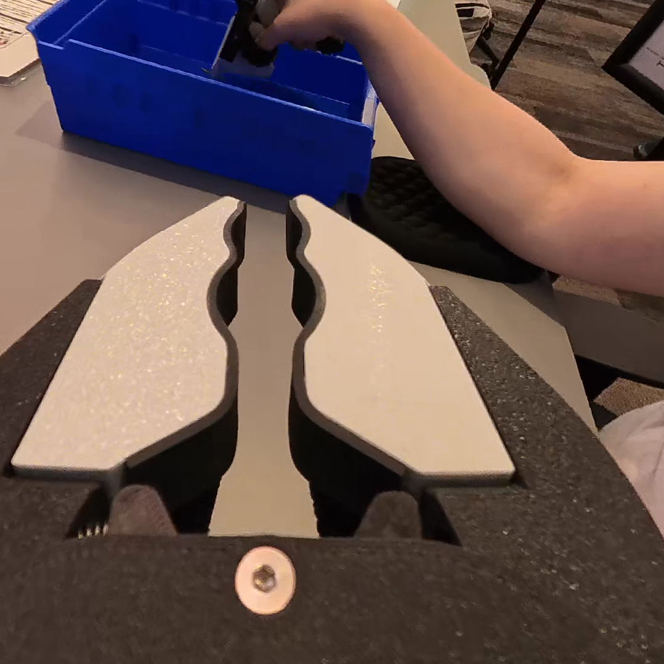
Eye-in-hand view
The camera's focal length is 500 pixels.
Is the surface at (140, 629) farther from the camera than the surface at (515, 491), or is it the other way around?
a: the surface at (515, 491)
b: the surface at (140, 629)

a

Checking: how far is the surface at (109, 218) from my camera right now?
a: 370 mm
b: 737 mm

a

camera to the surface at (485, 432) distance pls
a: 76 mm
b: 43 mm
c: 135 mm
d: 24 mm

a

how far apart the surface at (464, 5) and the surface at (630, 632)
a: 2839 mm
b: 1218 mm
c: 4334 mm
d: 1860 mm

d

